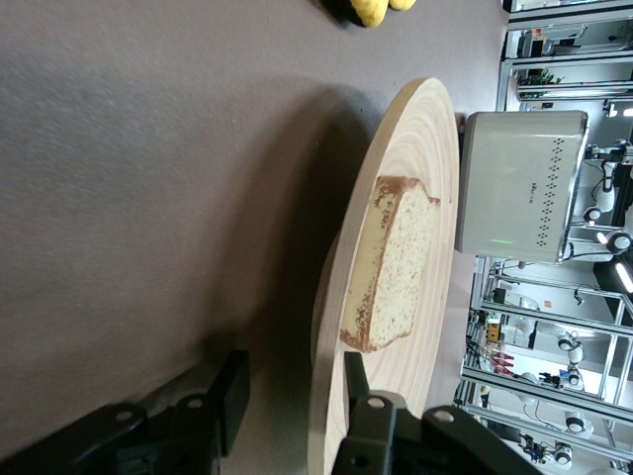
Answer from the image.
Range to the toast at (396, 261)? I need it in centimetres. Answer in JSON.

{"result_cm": 22.1}

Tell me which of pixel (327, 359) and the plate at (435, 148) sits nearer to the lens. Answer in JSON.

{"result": "pixel (327, 359)"}

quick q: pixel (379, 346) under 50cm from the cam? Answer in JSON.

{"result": true}

